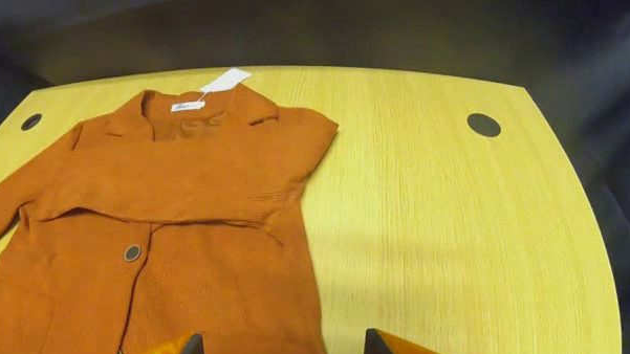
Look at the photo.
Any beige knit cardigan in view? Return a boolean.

False

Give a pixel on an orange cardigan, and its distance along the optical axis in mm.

column 176, row 278, 298mm

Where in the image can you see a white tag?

column 224, row 81

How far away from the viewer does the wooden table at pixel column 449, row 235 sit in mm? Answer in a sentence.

Its depth is about 349mm.

